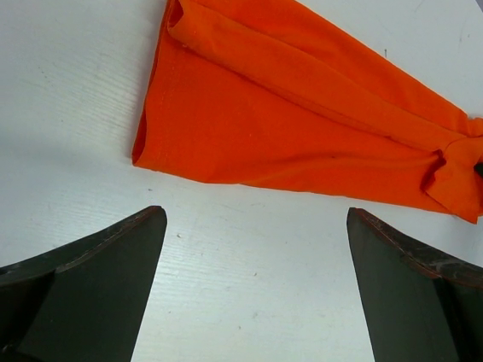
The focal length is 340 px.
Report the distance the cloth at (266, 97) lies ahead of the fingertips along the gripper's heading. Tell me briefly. 163 millimeters forward.
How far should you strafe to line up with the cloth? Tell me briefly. I'd say 4 millimeters to the right.
